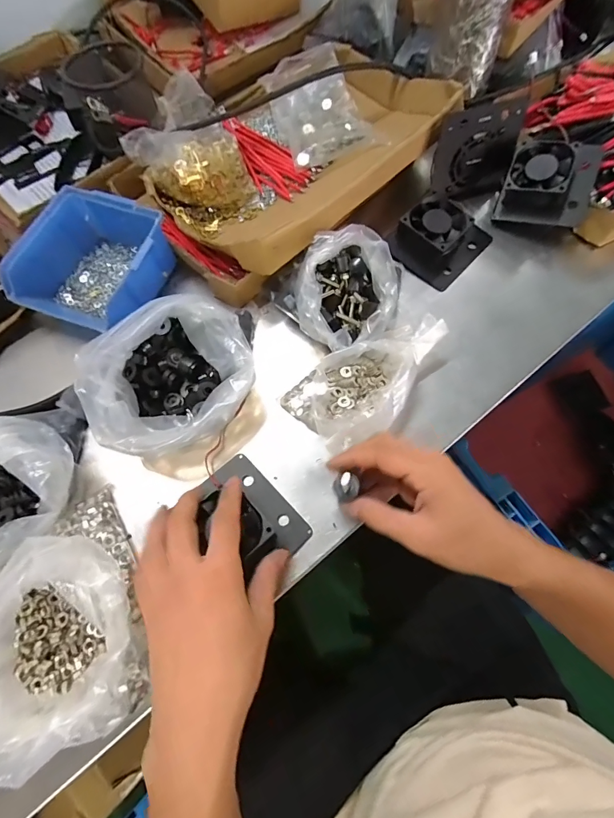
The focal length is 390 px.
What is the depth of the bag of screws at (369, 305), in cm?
37.8
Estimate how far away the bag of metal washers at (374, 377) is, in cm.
36.1
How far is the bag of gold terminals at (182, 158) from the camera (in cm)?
44.2
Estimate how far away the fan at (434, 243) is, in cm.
42.7
